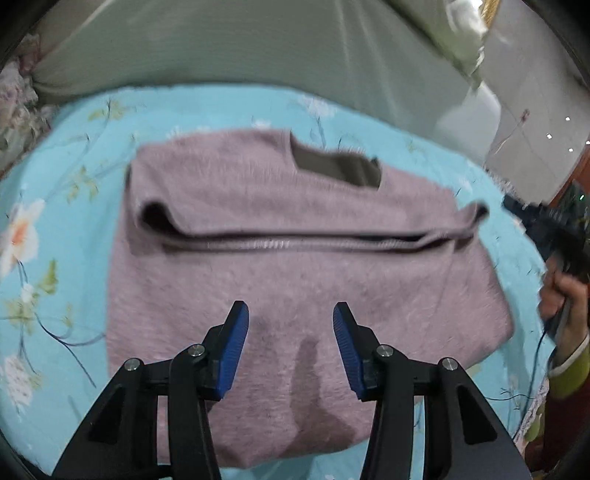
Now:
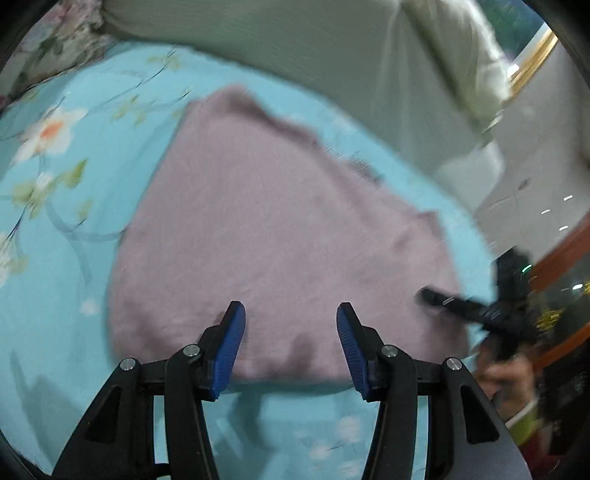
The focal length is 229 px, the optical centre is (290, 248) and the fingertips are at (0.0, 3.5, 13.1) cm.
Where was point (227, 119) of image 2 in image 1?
[181, 154]
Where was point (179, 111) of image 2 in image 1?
[129, 165]
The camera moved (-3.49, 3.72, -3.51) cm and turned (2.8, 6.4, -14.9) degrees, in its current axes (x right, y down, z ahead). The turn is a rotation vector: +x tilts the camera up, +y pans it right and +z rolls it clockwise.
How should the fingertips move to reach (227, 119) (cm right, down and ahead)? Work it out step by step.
Same point in image 1: (181, 154)
Lens distortion: large, but it mostly cancels out here
Corrected for the turn = (181, 154) rotated by (-2.8, -6.4, 14.9) degrees = (179, 133)
Parallax in x = 179 - 227 = -48 px
Pixels from centre = 179 - 290 = -111 px
Depth = (focal length · move right - pixels from centre · move ahead) / parallax = (229 · (-3.49) - (-111) · (-3.51)) / (-48) = (-799.21 - 389.61) / (-48) = -1188.82 / (-48) = 24.8 cm
Right of the camera ≈ -8.0 cm
Down from the camera ≈ -16.3 cm
From the fingertips = (right, down, depth) - fingertips = (-8.0, -16.3, 24.8) - (0.0, 3.5, 13.1) = (-8.0, -19.8, 11.7) cm
Between the fingers? no
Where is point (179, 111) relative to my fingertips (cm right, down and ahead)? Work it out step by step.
Same point in image 1: (129, 165)
Lens distortion: too large to triangulate
Depth by eye ≈ 21.5 cm
Right of the camera ≈ -13.4 cm
Down from the camera ≈ -16.5 cm
From the fingertips = (right, down, depth) - fingertips = (-13.4, -16.5, 21.5) - (0.0, 3.5, 13.1) = (-13.4, -20.0, 8.4) cm
Between the fingers? no
